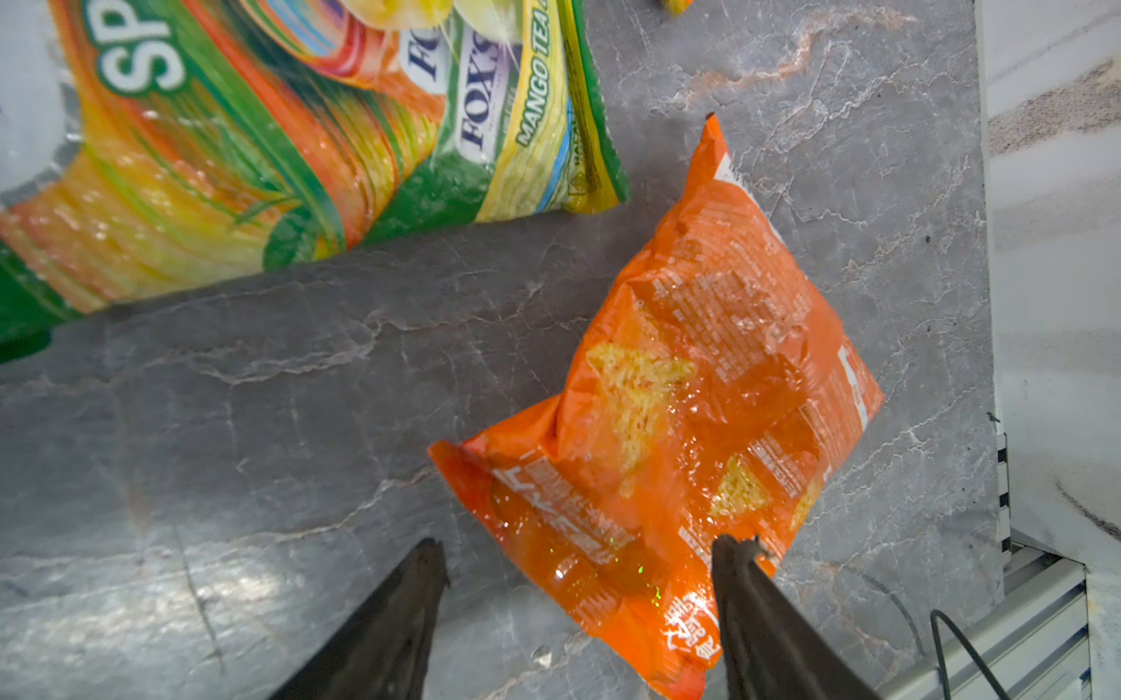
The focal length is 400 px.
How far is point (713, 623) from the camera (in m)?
0.08
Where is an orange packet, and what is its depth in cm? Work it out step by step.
Position in the image: (686, 394)
Edges: (547, 593), (810, 281)
Size in the image = sqrt((810 - 547)**2 + (593 - 281)**2) = 408 px
Real size ~ 11.7 cm
Depth = focal length * real size / size in the image = 400 * 11.7 / 408 = 11.5 cm
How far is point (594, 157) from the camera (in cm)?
12.1
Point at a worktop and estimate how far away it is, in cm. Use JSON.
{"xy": [243, 424], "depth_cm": 9.8}
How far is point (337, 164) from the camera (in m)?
0.08
